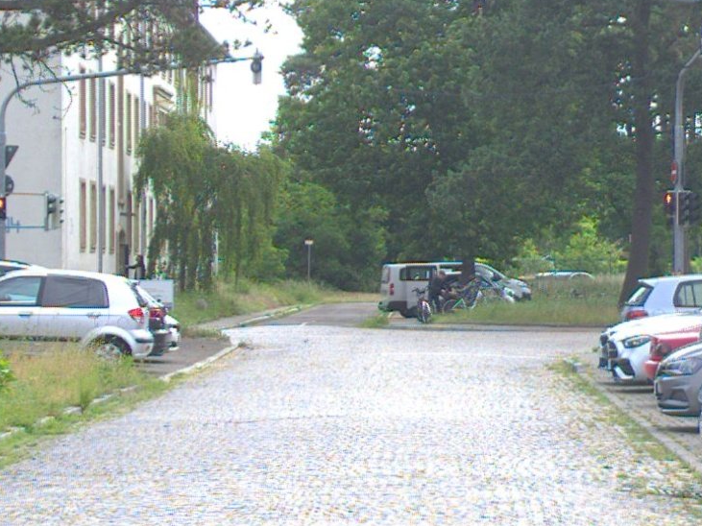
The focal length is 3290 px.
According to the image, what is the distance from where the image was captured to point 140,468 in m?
25.3

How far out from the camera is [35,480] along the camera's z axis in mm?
24595

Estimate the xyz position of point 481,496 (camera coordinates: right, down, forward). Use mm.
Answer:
(888, 1576, 22325)

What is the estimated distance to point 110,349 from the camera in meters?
44.3

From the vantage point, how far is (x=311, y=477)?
78.8ft

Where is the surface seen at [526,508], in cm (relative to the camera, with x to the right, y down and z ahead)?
(115, 159, 2145)

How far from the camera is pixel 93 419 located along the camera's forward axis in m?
33.3

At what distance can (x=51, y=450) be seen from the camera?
94.4ft

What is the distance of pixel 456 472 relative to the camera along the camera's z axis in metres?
24.9

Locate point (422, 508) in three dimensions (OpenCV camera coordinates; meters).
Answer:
(0.45, 1.56, 21.07)

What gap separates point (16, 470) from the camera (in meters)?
26.2

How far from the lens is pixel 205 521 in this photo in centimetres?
2014
